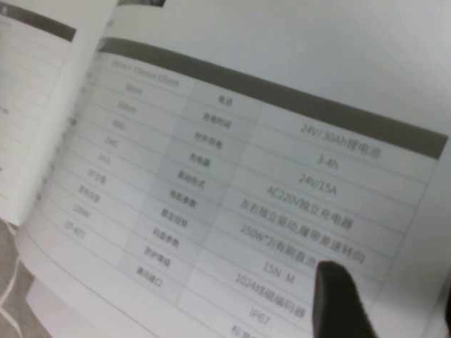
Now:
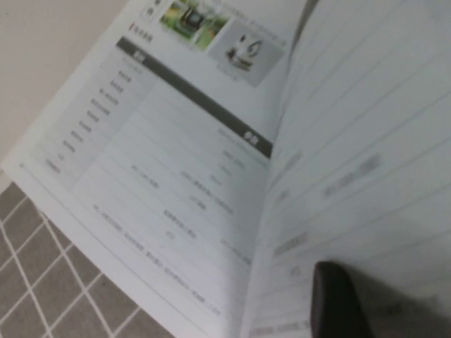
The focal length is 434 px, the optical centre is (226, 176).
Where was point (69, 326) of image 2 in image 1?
out of view
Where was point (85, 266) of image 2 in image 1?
out of view
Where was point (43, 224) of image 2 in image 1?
out of view
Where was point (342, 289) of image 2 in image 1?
on the gripper
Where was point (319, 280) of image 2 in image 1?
on the gripper
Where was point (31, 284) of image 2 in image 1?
out of view
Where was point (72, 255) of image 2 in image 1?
out of view
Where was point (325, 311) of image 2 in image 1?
on the gripper
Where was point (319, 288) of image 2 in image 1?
on the gripper
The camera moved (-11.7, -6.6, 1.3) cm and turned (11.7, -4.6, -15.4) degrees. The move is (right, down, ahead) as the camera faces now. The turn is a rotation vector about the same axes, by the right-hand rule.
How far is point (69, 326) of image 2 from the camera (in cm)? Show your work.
Same point in image 1: out of view, so can't triangulate
Estimated depth ≈ 31.4 cm
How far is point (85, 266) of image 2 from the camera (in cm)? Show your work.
Same point in image 1: out of view, so can't triangulate
Estimated depth ≈ 33.3 cm
